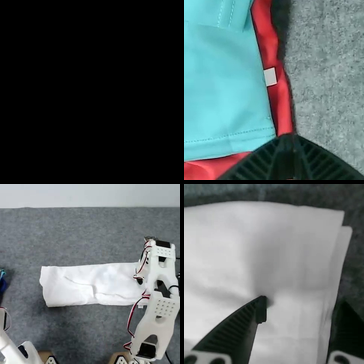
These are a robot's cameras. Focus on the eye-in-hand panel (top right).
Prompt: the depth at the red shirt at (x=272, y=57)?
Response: 0.234 m

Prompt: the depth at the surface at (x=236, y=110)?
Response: 0.234 m

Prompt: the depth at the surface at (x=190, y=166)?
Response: 0.272 m

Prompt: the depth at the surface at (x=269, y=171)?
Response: 0.106 m

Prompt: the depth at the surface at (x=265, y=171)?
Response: 0.107 m

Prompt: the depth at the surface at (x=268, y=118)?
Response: 0.239 m

